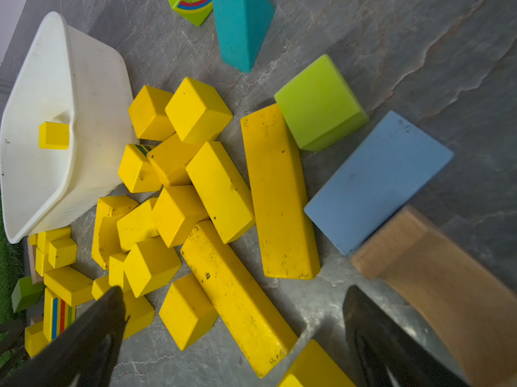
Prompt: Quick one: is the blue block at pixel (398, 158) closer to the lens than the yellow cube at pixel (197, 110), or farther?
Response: closer

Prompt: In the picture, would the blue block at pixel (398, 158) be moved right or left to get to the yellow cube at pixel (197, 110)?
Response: left

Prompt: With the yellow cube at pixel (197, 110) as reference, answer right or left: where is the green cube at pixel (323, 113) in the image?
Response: right

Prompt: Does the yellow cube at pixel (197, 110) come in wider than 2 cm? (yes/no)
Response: yes

